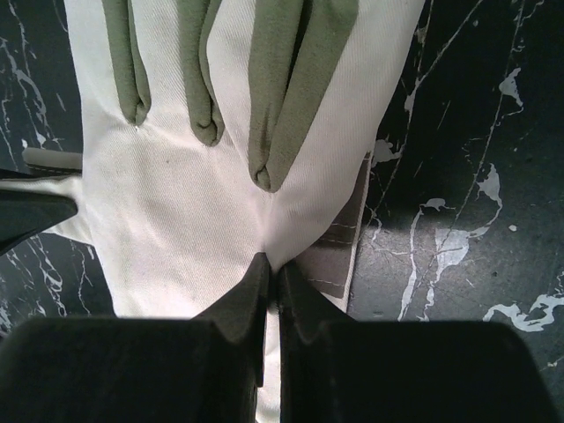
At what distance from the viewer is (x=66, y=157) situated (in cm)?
18.8

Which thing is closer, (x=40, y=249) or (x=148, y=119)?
(x=148, y=119)

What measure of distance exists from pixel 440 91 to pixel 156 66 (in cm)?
10.4

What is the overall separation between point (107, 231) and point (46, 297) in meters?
0.224

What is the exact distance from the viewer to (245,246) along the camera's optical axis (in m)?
0.151

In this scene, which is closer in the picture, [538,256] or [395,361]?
[395,361]

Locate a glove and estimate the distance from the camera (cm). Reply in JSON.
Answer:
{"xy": [194, 194], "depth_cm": 14.9}

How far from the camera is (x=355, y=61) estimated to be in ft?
0.351

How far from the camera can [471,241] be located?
0.137m

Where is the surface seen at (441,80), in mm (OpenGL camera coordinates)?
(55, 46, -118)

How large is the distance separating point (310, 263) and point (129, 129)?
0.318 feet

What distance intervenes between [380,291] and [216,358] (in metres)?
0.141

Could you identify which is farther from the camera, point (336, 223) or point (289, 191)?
point (336, 223)

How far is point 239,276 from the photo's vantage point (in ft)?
0.513

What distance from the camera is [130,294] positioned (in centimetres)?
17.4

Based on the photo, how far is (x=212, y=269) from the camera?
158mm

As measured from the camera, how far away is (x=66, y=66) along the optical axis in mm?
187

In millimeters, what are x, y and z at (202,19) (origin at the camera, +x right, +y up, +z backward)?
(-28, 69, -120)
